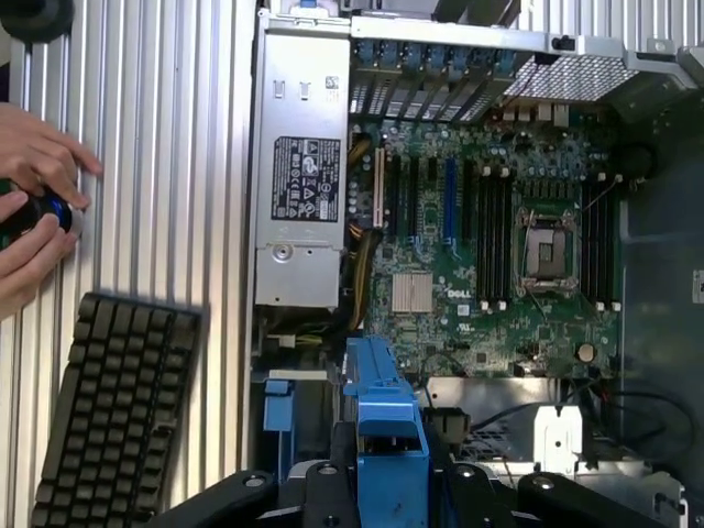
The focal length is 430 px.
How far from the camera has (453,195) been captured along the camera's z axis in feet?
1.602

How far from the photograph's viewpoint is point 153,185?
1.584 feet

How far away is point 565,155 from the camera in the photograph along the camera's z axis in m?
0.502

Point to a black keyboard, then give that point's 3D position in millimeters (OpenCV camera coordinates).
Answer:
(116,414), at (-240, 148, 438)

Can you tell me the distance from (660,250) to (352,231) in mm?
323

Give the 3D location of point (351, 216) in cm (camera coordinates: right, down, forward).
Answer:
(0.0, -5.8, 47.9)

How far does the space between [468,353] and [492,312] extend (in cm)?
5.3

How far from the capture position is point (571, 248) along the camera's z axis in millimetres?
498

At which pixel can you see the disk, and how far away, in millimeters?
[385, 414], 117 millimeters

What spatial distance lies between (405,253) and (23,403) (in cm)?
44.8

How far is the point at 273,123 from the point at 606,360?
0.450 m

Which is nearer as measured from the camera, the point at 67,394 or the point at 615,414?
the point at 67,394

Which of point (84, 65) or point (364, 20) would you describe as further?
point (84, 65)

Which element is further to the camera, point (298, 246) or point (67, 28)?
point (67, 28)

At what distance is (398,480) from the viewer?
10.5cm

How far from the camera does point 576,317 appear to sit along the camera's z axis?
1.630 feet

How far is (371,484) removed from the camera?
10.4 centimetres

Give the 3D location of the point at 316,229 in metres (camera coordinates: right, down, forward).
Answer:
(-0.027, -0.030, 0.330)

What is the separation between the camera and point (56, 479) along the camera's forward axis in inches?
17.16
